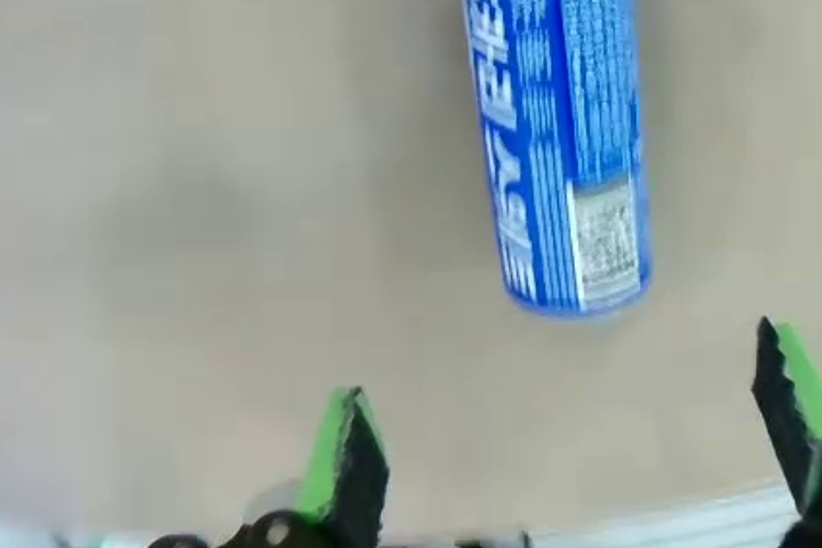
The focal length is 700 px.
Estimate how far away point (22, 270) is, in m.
0.258
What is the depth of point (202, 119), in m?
0.242
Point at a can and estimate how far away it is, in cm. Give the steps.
Location: (556, 95)
Endpoints: (478, 107), (639, 89)
Apparent size = sqrt((639 - 478)^2 + (107 - 89)^2) = 162 px
Real size ≈ 4.9 cm
Depth = focal length * real size / apparent size = 700 * 4.9 / 162 = 21.2 cm
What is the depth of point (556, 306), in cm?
22.3
